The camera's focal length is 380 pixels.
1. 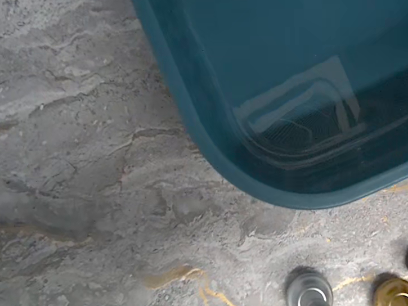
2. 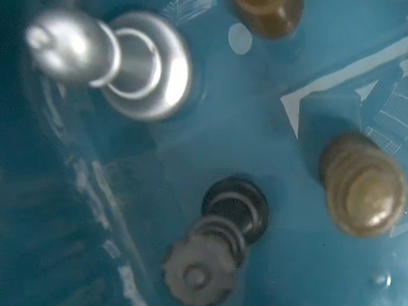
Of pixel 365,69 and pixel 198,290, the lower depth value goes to pixel 198,290.
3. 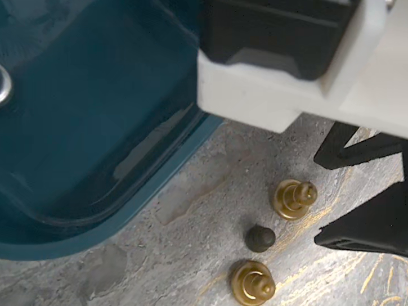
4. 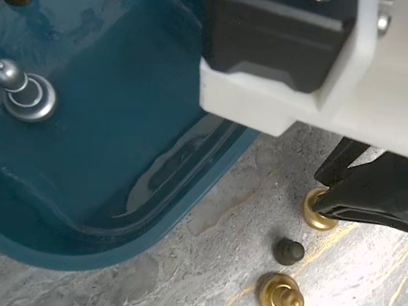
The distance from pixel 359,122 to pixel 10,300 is 20cm.
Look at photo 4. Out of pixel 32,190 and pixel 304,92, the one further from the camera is pixel 32,190.
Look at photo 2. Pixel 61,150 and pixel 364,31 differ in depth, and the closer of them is pixel 364,31.
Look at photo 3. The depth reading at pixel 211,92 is 9cm.
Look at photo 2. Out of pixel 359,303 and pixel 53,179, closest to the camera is pixel 359,303.
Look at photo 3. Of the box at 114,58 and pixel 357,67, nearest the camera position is pixel 357,67.
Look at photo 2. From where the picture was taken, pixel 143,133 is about 11cm away.
